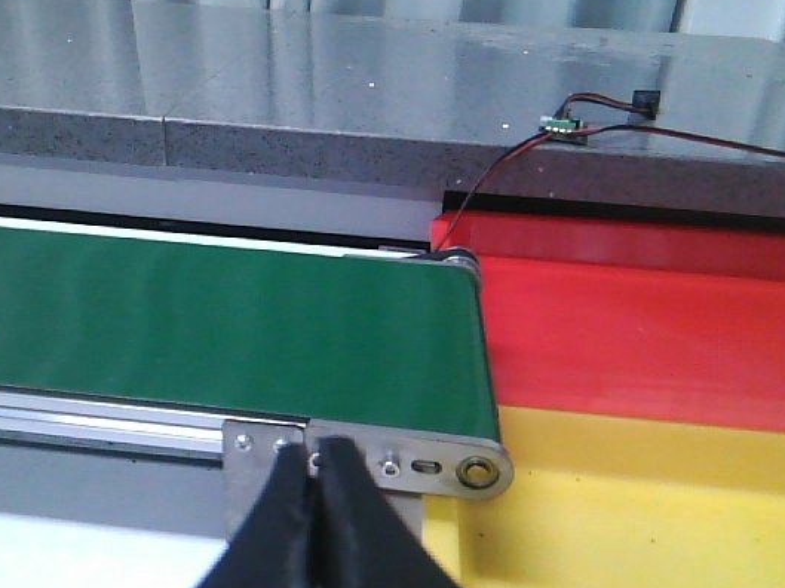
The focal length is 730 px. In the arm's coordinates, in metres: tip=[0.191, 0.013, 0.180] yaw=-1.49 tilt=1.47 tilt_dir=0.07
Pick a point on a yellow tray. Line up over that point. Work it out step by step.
Yellow tray: at (626, 554)
Going straight down, the gripper lands: below the image
Gap right in the image ≈ 0.136 m
Gap up in the image ≈ 0.148 m
Image right, in the arm's axes = (cos(yaw), sin(yaw)) = (cos(-1.49), sin(-1.49)) = (0.081, -0.997)
Image up, in the arm's axes = (-sin(yaw), cos(yaw)) = (0.997, 0.081)
Move = gap right × image right + gap up × image up = 0.136 × (0.081, -0.997) + 0.148 × (0.997, 0.081) = (0.159, -0.124) m
New position = tip + move = (0.191, 0.013) + (0.159, -0.124) = (0.350, -0.111) m
Length of the move = √(0.159² + (-0.124)²) = 0.202 m
Lined up to begin with (within 0.02 m)? 0.202 ≥ 0.02, so no
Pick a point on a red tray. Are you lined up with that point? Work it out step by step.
Red tray: at (641, 331)
Going straight down, the gripper lands: below the image
Gap right in the image ≈ 0.219 m
Gap up in the image ≈ 0.337 m
Image right, in the arm's axes = (cos(yaw), sin(yaw)) = (cos(-1.49), sin(-1.49)) = (0.081, -0.997)
Image up, in the arm's axes = (-sin(yaw), cos(yaw)) = (0.997, 0.081)
Move = gap right × image right + gap up × image up = 0.219 × (0.081, -0.997) + 0.337 × (0.997, 0.081) = (0.354, -0.191) m
New position = tip + move = (0.191, 0.013) + (0.354, -0.191) = (0.545, -0.178) m
Length of the move = √(0.354² + (-0.191)²) = 0.402 m
Lined up (within 0.02 m)? 0.402 ≥ 0.02, so no
